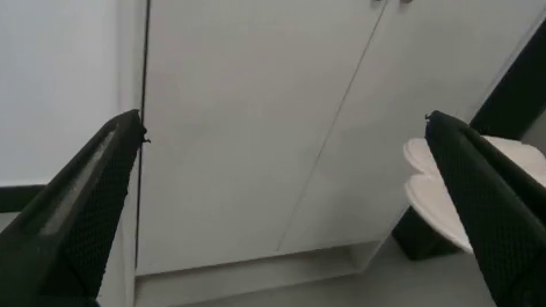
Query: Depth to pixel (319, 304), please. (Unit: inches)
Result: 26.7 inches.
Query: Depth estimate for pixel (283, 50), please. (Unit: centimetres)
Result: Pixel (283, 50) sits about 32.8 centimetres away.
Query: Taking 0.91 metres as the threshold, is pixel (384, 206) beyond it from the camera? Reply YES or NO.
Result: NO
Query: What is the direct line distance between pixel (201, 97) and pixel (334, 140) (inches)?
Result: Around 6.9 inches.
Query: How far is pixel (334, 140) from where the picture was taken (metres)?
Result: 0.439 metres, roughly.
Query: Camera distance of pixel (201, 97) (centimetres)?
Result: 32.7 centimetres from the camera.
